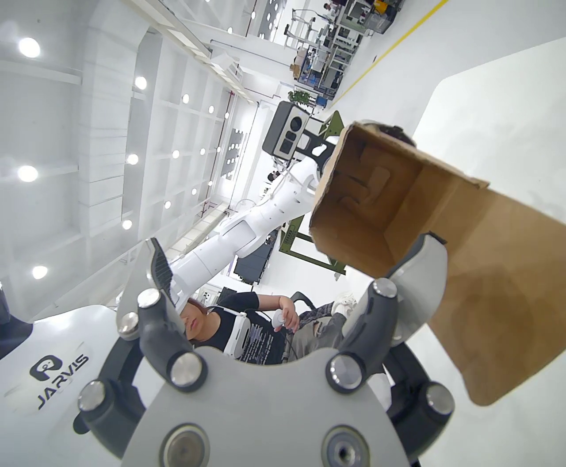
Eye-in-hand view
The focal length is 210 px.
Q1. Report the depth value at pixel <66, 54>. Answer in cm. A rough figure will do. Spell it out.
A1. two hundred seventy centimetres

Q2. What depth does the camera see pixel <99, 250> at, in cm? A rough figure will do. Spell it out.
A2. four hundred six centimetres

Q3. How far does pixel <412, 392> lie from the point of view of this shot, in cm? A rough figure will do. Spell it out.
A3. seven centimetres

